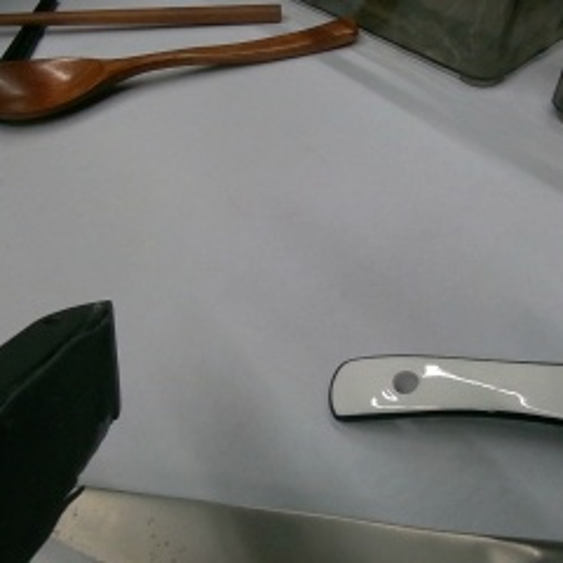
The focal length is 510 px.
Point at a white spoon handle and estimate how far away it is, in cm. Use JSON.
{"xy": [463, 390], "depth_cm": 11.9}
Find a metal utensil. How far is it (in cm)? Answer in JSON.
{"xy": [301, 536], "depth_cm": 10.9}
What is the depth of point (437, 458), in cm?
12.1
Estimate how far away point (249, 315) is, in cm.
15.2
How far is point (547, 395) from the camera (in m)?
0.118
